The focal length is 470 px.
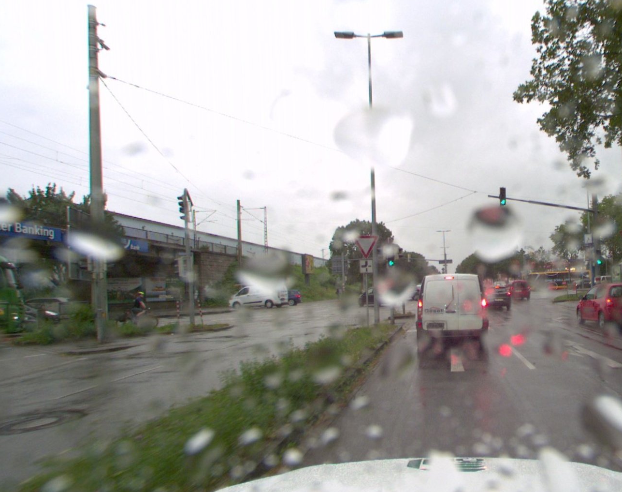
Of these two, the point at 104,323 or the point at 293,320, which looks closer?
the point at 104,323

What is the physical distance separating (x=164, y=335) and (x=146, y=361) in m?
2.18

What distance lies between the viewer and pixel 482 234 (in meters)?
10.1

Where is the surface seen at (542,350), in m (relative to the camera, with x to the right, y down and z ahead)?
(5.07, 2.24, 9.31)

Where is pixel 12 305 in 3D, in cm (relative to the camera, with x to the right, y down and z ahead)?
(-1197, 262, 2394)

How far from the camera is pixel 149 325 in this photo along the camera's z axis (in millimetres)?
21403

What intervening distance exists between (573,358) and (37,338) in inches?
748

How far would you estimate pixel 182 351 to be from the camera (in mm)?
22738

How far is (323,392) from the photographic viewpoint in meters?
5.98

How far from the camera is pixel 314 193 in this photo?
1489 centimetres

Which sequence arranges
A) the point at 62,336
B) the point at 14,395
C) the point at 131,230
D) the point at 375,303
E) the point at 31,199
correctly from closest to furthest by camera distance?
the point at 14,395 < the point at 375,303 < the point at 62,336 < the point at 31,199 < the point at 131,230

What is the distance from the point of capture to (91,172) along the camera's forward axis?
21.5m

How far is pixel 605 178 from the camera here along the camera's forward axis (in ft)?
62.2

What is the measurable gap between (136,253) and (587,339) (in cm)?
4347

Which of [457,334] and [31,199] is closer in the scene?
[457,334]

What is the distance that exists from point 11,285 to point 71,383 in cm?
1541

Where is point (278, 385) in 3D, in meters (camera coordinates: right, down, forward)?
(-0.28, 1.45, 5.10)

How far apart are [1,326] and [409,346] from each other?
65.1ft

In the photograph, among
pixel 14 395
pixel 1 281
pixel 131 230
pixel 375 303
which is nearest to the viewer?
pixel 14 395

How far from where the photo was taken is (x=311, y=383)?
5.49 m

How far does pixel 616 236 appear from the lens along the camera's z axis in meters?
18.8

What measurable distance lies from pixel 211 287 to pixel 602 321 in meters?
50.2

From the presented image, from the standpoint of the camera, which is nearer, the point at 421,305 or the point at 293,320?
the point at 421,305
